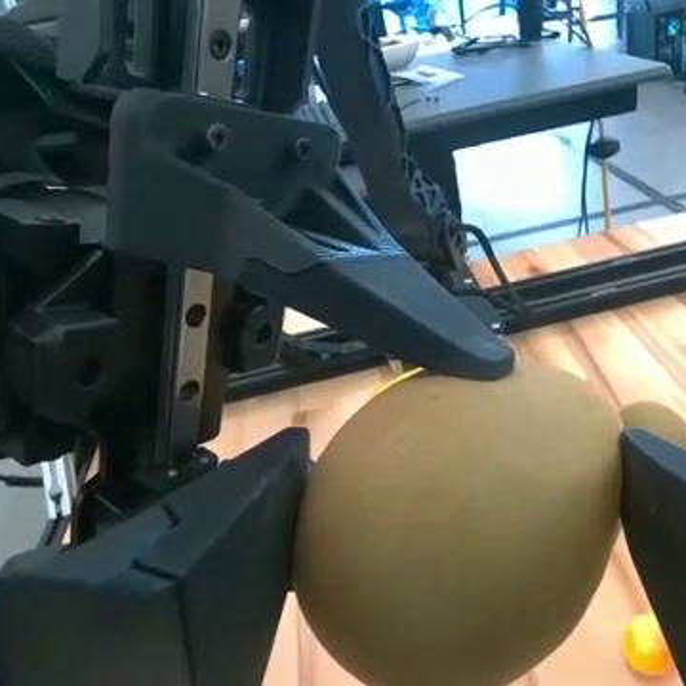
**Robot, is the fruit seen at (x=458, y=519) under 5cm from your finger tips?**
Yep

